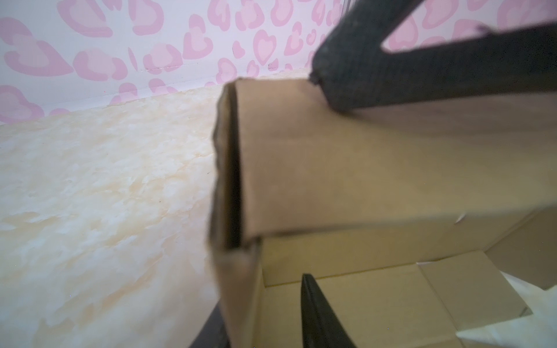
(1) Camera distance of the point at (315, 299)?
Solution: Roughly 0.074 meters
(2) Camera distance of the point at (494, 327)?
Solution: Roughly 0.148 meters
(3) Camera distance of the point at (121, 195)?
Solution: Roughly 0.216 meters
(4) Camera distance of the point at (177, 293)?
Solution: Roughly 0.152 meters
